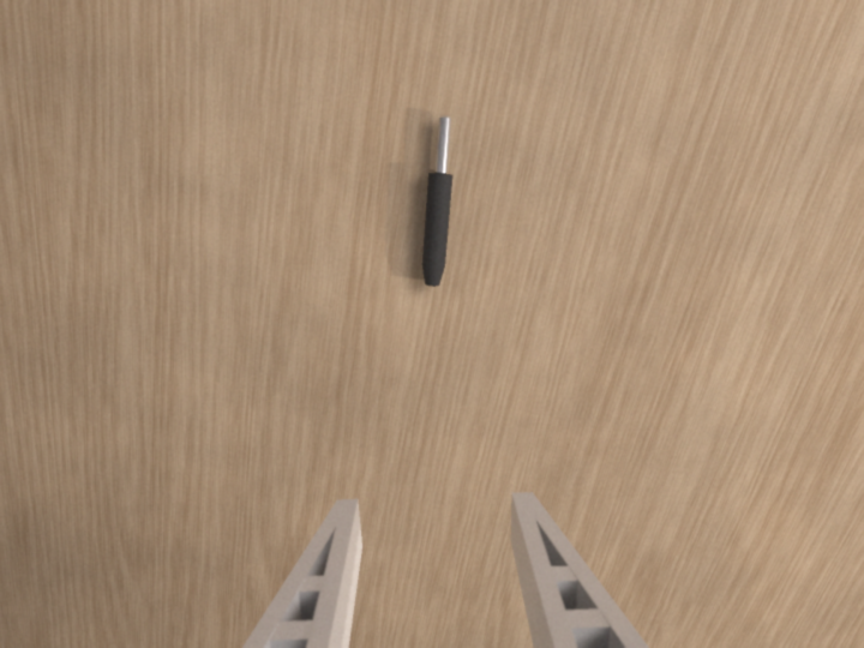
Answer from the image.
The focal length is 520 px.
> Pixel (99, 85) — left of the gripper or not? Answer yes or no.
yes
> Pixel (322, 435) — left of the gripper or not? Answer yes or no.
yes
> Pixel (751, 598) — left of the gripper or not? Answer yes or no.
no
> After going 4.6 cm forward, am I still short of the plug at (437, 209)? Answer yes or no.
yes
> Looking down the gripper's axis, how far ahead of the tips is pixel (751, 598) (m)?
0.108 m
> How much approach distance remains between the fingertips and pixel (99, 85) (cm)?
10.6 cm
